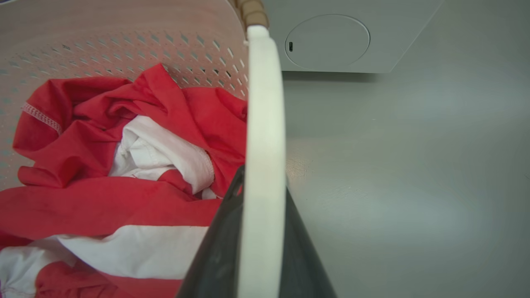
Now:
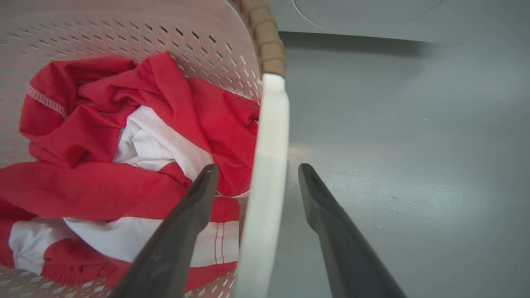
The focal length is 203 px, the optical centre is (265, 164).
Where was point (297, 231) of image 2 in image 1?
[318, 194]
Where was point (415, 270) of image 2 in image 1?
[395, 216]
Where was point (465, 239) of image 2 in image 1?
[424, 195]
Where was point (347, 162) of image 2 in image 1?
[348, 151]
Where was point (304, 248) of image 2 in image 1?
[324, 206]
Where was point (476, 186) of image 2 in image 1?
[428, 163]
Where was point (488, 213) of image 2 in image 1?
[437, 179]
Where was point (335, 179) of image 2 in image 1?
[341, 161]
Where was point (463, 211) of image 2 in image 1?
[421, 178]
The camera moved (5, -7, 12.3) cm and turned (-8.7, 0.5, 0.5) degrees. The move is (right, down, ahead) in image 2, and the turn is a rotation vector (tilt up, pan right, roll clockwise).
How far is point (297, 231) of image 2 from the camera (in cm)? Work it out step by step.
Same point in image 1: (318, 194)
Lens distortion: small
Without the rotation = (318, 194) rotated by (8.7, -0.5, -0.5) degrees = (316, 162)
Disparity in y = 162 − 231 = -69 px
Pixels from centre = 162 − 164 = -2 px
Depth = (focal length × move down − pixels from centre × move ahead) ÷ disparity = (203 × (-7) − (-2) × 12.3) ÷ (-69) = (-1421 − (-24.6)) ÷ (-69) = -1396.4 ÷ (-69) = 20.2 cm
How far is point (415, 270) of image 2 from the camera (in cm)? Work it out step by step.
Same point in image 1: (395, 216)
Lens distortion: small
Without the rotation = (395, 216) rotated by (8.7, -0.5, -0.5) degrees = (389, 183)
Disparity in y = 183 − 270 = -87 px
Pixels from centre = 183 − 164 = 19 px
Depth = (focal length × move down − pixels from centre × move ahead) ÷ disparity = (203 × (-7) − 19 × 12.3) ÷ (-87) = (-1421 − 233.7) ÷ (-87) = -1654.7 ÷ (-87) = 19.0 cm
